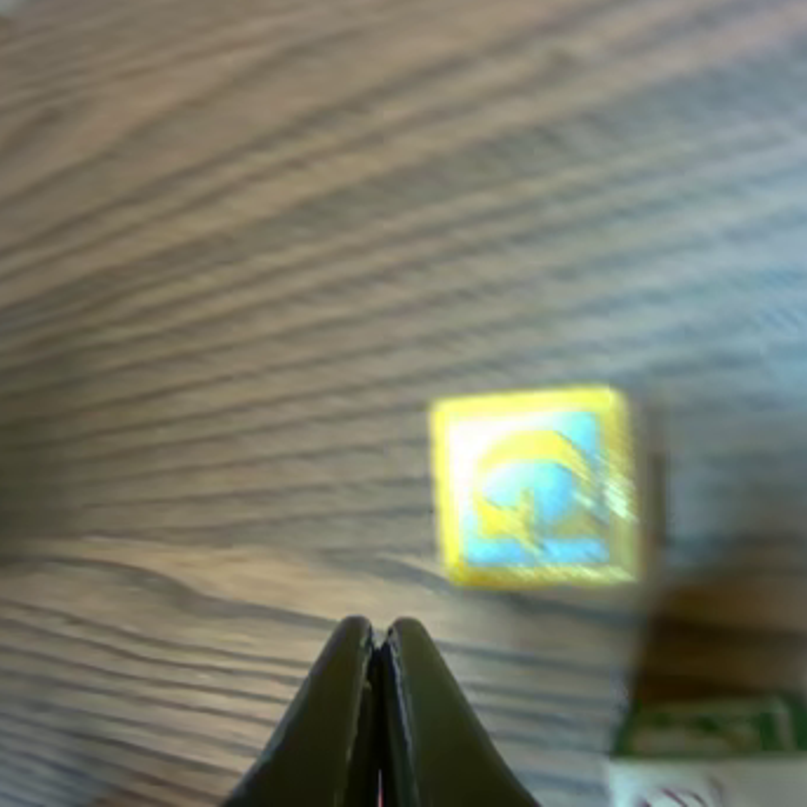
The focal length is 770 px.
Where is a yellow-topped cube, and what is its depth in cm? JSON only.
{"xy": [537, 502], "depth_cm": 11.5}
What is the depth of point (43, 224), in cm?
21.0
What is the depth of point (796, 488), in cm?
12.7
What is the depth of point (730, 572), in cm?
13.0
